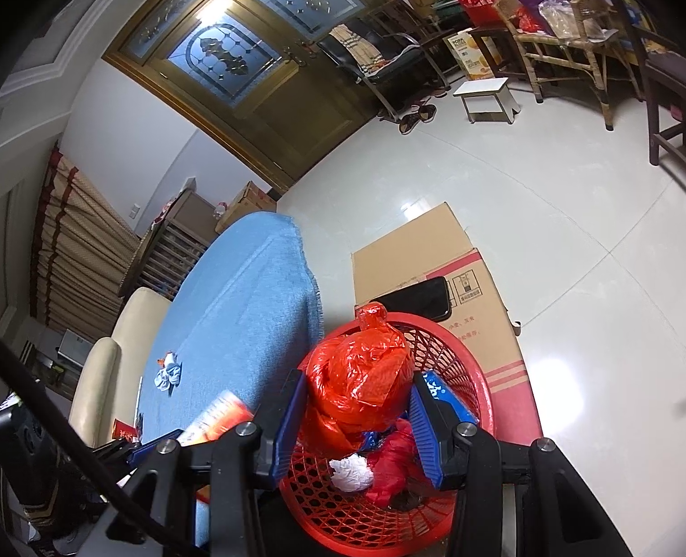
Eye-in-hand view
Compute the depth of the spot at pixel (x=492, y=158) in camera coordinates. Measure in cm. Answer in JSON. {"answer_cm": 106.5}
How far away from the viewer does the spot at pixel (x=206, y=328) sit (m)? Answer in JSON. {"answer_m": 0.465}
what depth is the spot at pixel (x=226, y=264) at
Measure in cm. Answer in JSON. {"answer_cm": 57.6}
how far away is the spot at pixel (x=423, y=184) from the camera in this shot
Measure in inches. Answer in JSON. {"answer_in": 51.1}
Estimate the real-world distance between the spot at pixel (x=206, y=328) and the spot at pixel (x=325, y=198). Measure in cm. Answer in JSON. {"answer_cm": 164.7}
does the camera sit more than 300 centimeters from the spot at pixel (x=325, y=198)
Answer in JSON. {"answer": false}
